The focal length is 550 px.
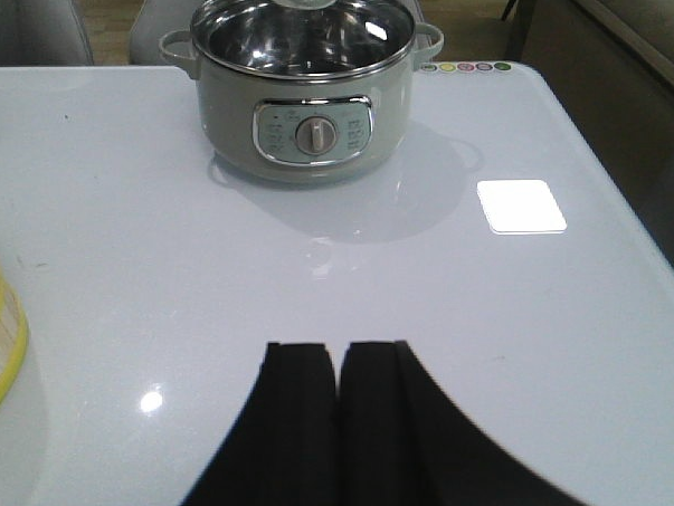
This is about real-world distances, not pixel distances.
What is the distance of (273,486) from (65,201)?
590mm

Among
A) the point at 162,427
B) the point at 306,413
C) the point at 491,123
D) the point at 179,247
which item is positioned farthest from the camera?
the point at 491,123

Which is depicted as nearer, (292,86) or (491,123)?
(292,86)

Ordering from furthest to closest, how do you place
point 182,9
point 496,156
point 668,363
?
1. point 182,9
2. point 496,156
3. point 668,363

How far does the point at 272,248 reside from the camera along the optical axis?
54.9 cm

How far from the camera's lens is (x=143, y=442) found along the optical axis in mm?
408

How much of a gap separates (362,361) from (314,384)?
0.013 meters

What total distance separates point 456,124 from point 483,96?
88 millimetres

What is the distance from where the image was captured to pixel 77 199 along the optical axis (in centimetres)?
58.9

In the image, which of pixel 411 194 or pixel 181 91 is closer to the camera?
pixel 411 194

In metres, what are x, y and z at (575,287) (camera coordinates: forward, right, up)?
(0.528, 0.225, -0.033)

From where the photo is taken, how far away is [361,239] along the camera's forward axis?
56.2cm

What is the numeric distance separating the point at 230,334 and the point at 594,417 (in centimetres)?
29.8

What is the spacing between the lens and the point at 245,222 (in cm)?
57.3

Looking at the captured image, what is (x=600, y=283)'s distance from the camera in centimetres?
53.3

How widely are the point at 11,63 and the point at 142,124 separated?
0.349 meters

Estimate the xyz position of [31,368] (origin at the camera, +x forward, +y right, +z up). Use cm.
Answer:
(44.7, -24.5, -9.2)

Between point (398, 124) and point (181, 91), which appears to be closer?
point (398, 124)

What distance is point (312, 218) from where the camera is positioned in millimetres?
582

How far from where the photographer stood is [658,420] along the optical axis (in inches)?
17.10

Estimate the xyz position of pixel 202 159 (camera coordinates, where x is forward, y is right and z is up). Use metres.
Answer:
(0.647, -0.159, 0.111)

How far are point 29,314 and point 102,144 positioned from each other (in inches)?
10.03

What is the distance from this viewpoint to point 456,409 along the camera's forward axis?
0.304 ft
